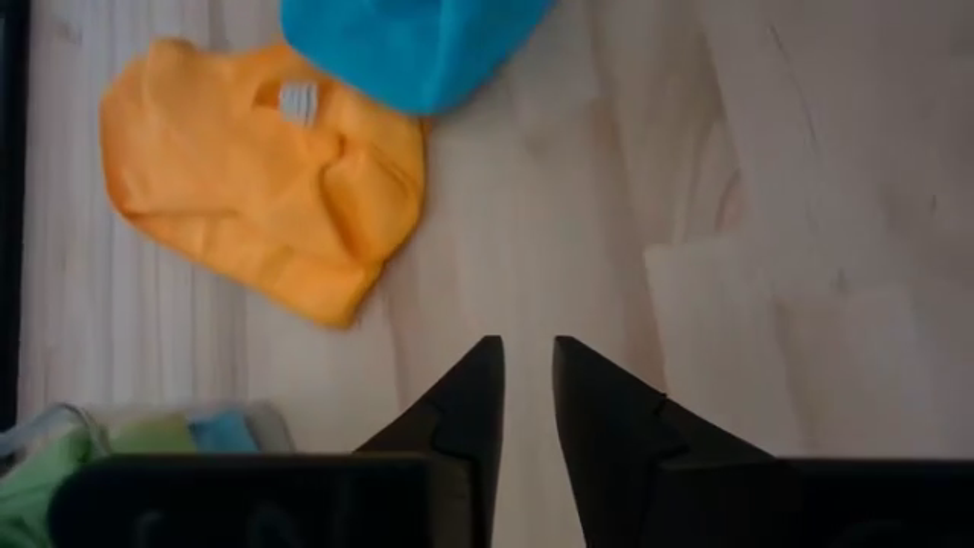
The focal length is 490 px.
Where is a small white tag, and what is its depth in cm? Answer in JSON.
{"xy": [299, 92], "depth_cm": 29.4}
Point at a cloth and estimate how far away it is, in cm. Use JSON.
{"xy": [265, 168], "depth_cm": 30.3}
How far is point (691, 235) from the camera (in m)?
0.222
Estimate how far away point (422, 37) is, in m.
0.258
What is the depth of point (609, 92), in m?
0.244
